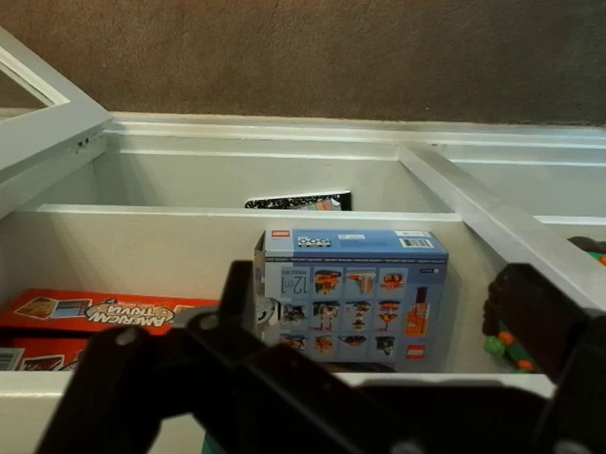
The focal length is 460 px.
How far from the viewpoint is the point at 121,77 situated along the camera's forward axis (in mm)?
837

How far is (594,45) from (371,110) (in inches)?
15.68

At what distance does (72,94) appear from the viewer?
705 mm

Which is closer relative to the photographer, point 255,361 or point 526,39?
point 255,361

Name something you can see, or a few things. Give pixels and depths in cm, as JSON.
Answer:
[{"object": "white divider", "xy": [513, 227], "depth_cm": 42.9}, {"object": "blue LEGO box", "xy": [368, 302], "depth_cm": 48.7}, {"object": "red American Trivia box", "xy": [115, 311], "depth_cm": 50.0}]

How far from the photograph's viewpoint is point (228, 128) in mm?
795

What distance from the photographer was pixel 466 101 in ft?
2.814

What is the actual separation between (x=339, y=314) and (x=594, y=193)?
1.957 ft

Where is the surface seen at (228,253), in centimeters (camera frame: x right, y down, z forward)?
(-8.5, 3.1, 52.5)

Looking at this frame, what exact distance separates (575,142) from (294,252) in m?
0.624

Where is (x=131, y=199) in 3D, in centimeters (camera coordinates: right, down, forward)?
(-29.4, -4.7, 78.7)

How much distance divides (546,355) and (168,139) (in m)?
0.716

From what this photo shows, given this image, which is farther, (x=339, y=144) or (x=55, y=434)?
(x=339, y=144)

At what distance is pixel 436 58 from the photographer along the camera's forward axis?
825 mm

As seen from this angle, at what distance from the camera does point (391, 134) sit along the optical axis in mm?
817

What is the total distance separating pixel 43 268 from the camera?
0.520 metres

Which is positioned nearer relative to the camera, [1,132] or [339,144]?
[1,132]

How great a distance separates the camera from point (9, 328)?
461 millimetres
